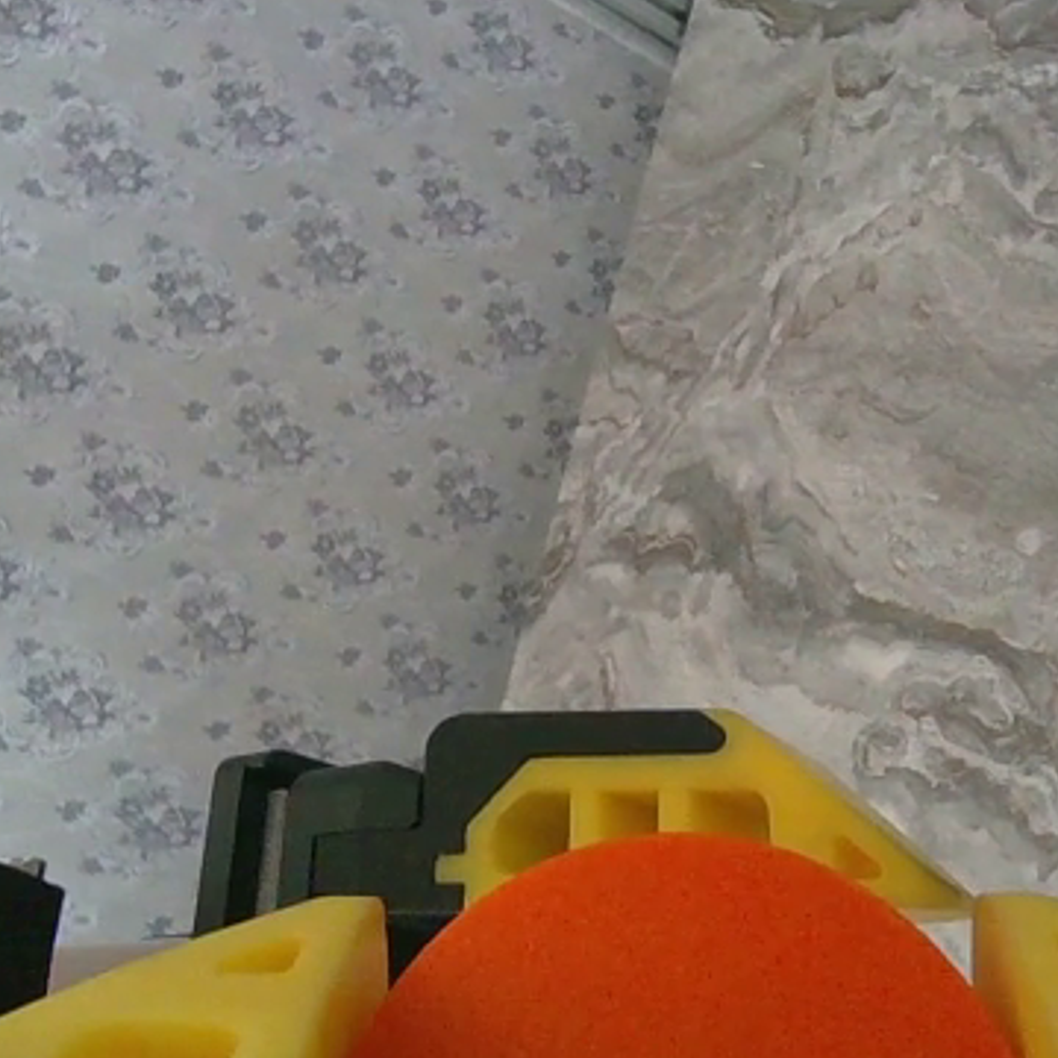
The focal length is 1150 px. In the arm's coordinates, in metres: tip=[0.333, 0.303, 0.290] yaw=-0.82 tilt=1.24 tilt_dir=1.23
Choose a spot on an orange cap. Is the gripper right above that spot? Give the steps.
Orange cap: pixel (689, 1050)
Where the gripper would land: (675, 956)
Offset right in the picture ≈ 0.012 m
Offset up in the picture ≈ -0.009 m
Picture right, in the arm's axes = (cos(yaw), sin(yaw)) = (cos(-0.82), sin(-0.82)) = (0.682, -0.731)
Picture up, in the arm's axes = (-sin(yaw), cos(yaw)) = (0.731, 0.682)
Move = offset right · picture right + offset up · picture up = 0.012 · (0.682, -0.731) + (-0.009) · (0.731, 0.682) = (0.002, -0.015) m
Target = tip + move = (0.333, 0.303) + (0.002, -0.015) = (0.335, 0.288) m
Length of the move = √(0.002² + (-0.015)²) = 0.015 m
Lined up (within 0.02 m)? 0.015 < 0.02, so yes
